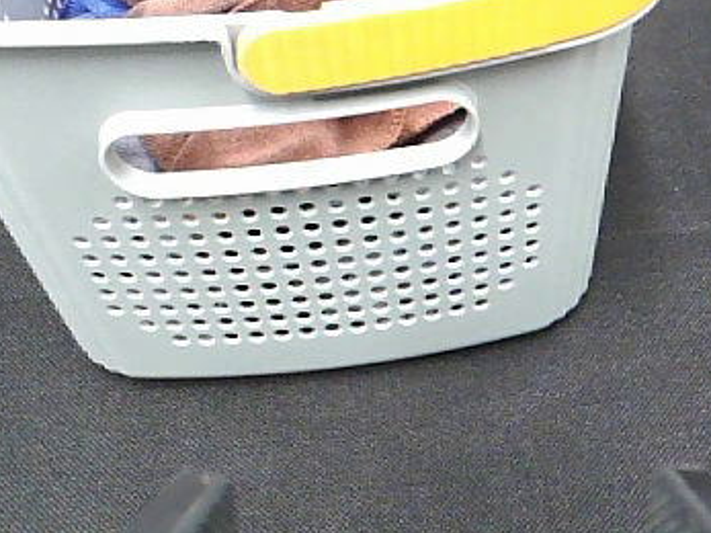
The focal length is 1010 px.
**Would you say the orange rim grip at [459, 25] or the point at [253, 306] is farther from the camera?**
the point at [253, 306]

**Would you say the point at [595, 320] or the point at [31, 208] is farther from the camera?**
the point at [595, 320]

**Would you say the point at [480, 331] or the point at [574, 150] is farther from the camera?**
the point at [480, 331]

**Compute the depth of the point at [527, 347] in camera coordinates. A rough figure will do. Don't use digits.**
forty-four centimetres

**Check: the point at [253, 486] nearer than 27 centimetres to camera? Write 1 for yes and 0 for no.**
0

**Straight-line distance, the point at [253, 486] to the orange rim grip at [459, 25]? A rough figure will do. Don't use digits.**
twenty-one centimetres

